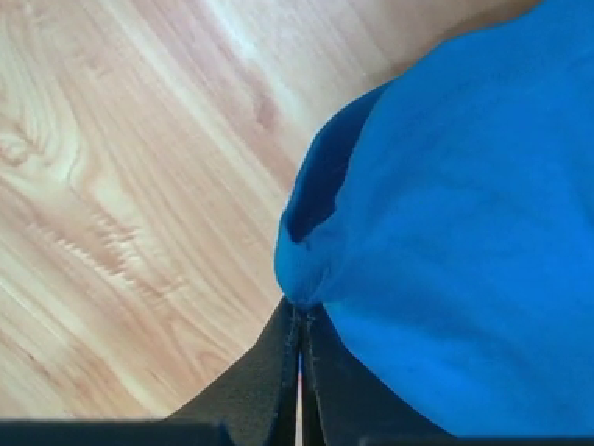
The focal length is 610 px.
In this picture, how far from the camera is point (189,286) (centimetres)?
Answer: Depth: 24.1 cm.
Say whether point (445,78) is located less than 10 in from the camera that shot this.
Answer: Yes.
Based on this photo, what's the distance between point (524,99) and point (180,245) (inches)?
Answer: My estimate is 5.2 in.
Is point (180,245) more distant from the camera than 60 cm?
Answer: No.
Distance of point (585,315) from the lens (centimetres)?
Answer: Around 20.7 cm.
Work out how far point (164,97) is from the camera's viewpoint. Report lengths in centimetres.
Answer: Somewhere near 20.4 cm.
